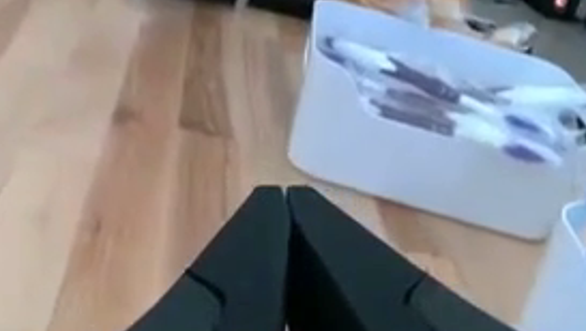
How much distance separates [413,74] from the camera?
0.488m

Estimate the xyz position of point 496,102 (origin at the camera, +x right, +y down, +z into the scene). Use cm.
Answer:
(13.1, -4.2, 47.0)

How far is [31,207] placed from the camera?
350 millimetres

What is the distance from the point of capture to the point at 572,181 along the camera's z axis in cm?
44.6

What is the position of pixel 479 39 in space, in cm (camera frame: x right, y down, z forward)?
(14.2, -9.8, 54.9)

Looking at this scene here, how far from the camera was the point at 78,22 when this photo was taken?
560 mm

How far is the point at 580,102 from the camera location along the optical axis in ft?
1.452

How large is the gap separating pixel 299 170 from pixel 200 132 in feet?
0.232

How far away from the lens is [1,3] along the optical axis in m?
0.548

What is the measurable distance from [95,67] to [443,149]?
253 millimetres

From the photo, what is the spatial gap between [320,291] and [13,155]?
34.1 centimetres

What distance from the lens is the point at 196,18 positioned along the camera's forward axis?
0.649m

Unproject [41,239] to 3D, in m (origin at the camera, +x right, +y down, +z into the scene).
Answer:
(-0.123, 0.036, 0.333)

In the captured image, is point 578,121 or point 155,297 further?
point 578,121

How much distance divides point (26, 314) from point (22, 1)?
0.360 meters

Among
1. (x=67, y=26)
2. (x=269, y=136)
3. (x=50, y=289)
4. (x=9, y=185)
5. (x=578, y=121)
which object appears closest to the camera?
(x=50, y=289)

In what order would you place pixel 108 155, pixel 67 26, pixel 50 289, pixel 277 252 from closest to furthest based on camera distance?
pixel 277 252
pixel 50 289
pixel 108 155
pixel 67 26

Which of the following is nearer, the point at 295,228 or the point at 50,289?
the point at 295,228

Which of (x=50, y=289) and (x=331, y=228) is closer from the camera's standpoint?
(x=331, y=228)

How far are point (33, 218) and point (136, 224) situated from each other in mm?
53

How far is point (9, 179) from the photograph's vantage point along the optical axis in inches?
14.26

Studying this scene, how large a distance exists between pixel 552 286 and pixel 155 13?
1.384ft

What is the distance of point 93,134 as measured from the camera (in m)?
0.424
